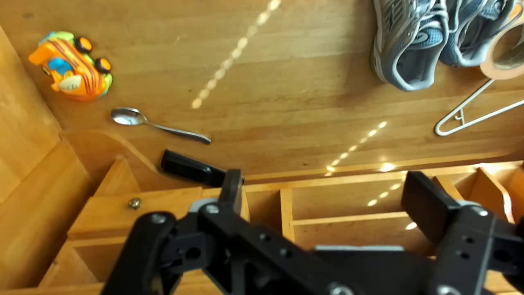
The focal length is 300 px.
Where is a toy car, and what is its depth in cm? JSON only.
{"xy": [74, 67], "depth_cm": 51.6}
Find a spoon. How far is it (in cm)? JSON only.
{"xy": [163, 127], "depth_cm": 64.1}
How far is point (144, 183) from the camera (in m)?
0.724
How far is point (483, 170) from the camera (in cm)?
51.3
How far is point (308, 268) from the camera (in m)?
0.077
